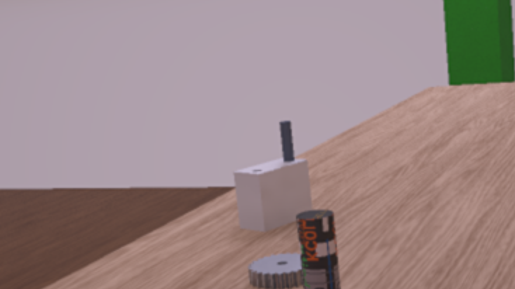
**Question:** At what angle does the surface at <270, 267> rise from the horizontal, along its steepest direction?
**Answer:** 1 degree

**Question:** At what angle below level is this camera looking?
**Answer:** 9 degrees

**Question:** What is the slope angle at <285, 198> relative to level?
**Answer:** 90 degrees

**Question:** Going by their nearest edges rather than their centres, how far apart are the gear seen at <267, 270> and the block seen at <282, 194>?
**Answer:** 112 millimetres

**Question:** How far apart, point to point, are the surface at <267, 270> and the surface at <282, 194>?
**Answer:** 169 millimetres

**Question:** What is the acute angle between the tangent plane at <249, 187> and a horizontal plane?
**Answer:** 90 degrees

